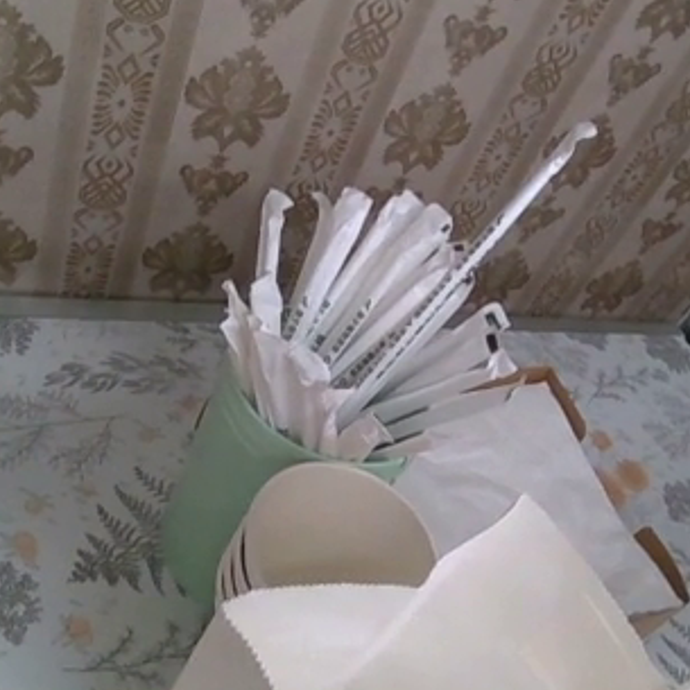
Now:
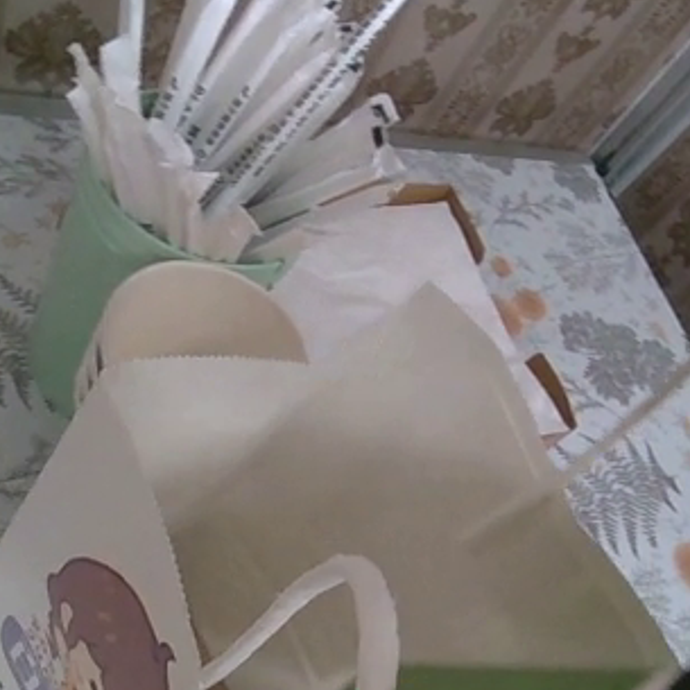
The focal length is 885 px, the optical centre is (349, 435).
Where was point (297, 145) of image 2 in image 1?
[415, 350]
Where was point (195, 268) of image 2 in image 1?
[328, 468]
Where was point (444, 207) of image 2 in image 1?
[544, 387]
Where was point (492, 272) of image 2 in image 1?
[593, 446]
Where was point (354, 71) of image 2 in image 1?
[466, 283]
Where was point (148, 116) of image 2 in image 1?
[286, 336]
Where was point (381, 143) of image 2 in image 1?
[495, 349]
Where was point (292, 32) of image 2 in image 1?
[410, 253]
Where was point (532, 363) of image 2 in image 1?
[640, 536]
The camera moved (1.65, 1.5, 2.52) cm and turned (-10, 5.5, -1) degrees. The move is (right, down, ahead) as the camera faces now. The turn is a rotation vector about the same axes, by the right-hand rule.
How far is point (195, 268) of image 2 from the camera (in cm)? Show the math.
Match in image 1: (328, 468)
Lens distortion: small
Without the rotation = (328, 468) rotated by (10, -5.5, 1) degrees = (243, 311)
Parallax in x = 243 − 195 = 48 px
Pixels from centre = 243 − 349 = -106 px
Depth = (focal length × move right − pixels from centre × move ahead) / parallax = (885 × 1.65 − (-106) × 2.52) / 48 = (1460.25 − (-267.12)) / 48 = 1727.37 / 48 = 36.0 cm
